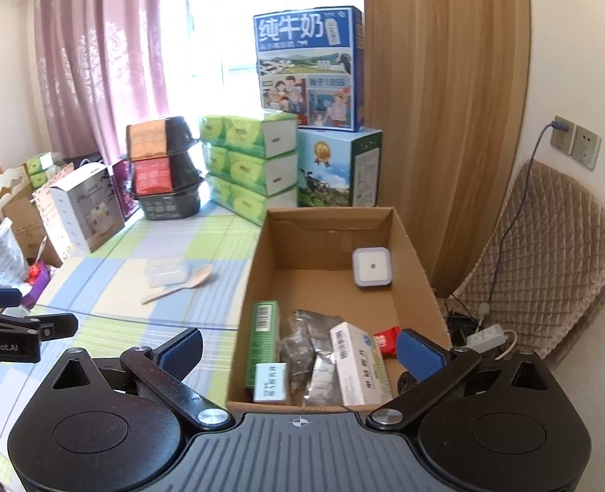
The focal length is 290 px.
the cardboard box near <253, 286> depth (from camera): 0.396 metres
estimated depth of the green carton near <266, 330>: 0.362 metres
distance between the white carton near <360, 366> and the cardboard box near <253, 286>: 0.173 metres
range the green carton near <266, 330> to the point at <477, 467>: 0.340 metres
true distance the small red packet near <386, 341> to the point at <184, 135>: 0.645 metres
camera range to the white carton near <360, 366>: 0.334 metres
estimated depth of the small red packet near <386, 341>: 0.429 metres
